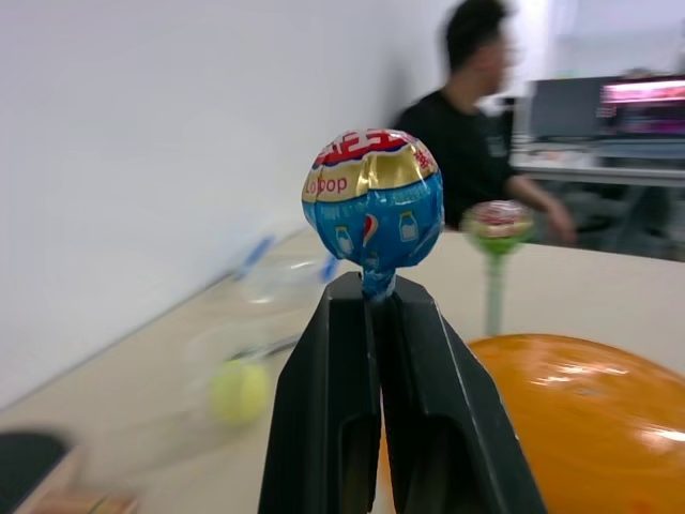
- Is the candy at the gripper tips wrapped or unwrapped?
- Still wrapped
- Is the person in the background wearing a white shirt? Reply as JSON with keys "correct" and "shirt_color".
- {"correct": false, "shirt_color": "black"}
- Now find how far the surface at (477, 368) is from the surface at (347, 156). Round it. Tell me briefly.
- About 5 centimeters, straight-line.
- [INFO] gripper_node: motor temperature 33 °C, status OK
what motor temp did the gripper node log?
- The gripper node logged a motor temperature of 33 °C.
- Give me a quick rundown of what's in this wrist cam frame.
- Black gripper jaws are in the foreground, with a wrapped lollipop at their tips. Behind them is a pale tabletop with a shiny orange rounded object, a second lollipop on a green stick, a blurry yellow ball and some clear plastic items. A person in a black top is in the background near a desk with screens, and there's a white wall on the left.
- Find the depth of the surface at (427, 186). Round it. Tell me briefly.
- 8 centimeters from the camera.
